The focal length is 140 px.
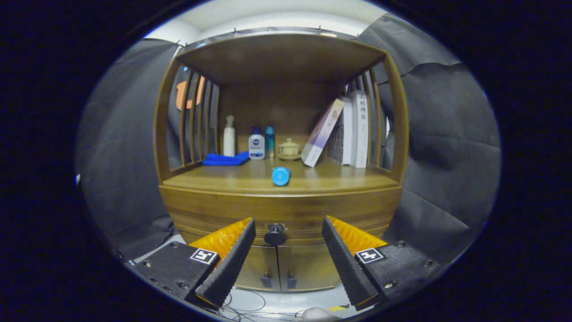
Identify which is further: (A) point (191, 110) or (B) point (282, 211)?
(A) point (191, 110)

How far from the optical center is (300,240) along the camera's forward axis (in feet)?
0.815

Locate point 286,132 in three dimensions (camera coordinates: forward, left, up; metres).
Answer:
(0.558, 0.015, 0.141)

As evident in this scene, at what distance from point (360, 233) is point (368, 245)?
21mm

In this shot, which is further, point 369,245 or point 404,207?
point 404,207

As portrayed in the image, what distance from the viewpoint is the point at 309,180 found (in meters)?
0.295

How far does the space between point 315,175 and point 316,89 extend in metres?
0.436

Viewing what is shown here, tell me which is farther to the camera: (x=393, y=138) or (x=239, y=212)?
(x=393, y=138)

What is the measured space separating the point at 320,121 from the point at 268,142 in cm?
21.3

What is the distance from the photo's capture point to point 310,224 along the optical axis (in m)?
0.245

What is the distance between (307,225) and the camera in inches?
9.66

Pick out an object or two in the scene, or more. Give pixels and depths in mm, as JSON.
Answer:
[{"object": "drawer", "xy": [281, 210], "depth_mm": 238}]

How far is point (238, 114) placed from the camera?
1.750 feet

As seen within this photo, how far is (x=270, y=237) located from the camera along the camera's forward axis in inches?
8.38

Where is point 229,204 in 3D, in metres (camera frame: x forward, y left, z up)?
(0.235, 0.110, -0.085)

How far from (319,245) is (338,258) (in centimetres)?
20.3

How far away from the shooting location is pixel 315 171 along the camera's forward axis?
37.3 cm

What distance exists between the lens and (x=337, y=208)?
0.788 feet
